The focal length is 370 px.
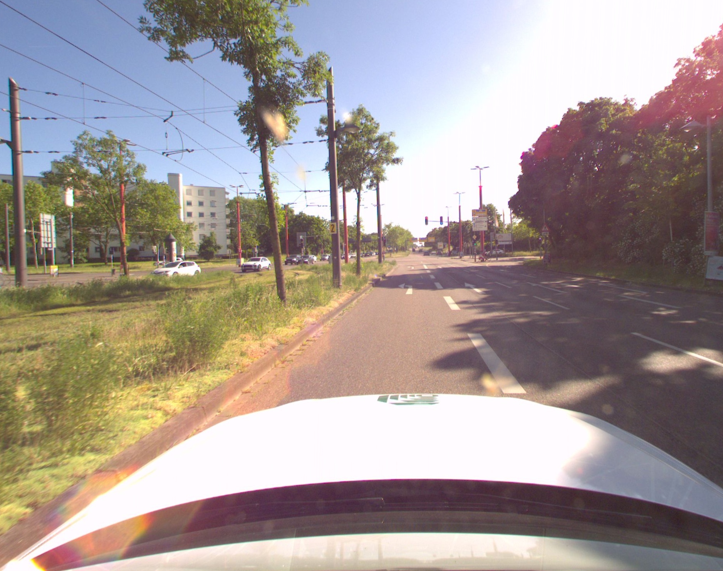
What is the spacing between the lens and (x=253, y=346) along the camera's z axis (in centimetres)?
557

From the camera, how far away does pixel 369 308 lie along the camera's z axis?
34.1 ft

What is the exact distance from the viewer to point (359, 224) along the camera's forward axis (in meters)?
19.5

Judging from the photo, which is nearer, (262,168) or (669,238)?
(262,168)

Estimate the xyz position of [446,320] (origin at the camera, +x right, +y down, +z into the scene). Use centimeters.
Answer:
(195, 77, 832)

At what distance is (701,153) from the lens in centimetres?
1842

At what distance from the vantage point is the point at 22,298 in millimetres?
11905

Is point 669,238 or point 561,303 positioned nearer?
point 561,303

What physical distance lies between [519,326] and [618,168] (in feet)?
81.0

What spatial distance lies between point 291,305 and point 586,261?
89.2 feet

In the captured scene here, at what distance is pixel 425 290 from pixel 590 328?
27.2 ft

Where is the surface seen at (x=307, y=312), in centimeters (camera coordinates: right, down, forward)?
(-112, 57, 839)

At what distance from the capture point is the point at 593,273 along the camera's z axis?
67.9 feet

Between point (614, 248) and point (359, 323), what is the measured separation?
24.6 m

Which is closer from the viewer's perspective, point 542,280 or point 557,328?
point 557,328

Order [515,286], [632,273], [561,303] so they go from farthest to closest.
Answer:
[632,273], [515,286], [561,303]

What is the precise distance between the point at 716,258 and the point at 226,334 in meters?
16.4

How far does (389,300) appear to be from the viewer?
1212cm

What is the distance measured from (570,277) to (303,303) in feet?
59.7

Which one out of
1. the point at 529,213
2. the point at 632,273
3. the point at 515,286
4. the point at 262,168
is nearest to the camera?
the point at 262,168

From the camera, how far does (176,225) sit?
72.8 meters

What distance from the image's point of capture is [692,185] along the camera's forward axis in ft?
55.5

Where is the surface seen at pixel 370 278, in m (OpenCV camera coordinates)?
(0.56, -0.36, 19.58)
